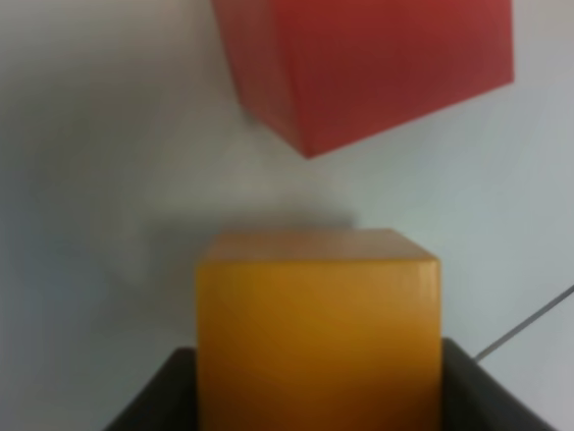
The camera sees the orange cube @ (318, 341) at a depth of 0.102 m.
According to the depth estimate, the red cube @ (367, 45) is 0.096 m from the camera.
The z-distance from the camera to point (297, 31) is 0.092 m.
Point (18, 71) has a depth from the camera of 0.114 m.
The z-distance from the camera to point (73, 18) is 0.114 m.
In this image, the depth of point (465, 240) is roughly 0.175 m.
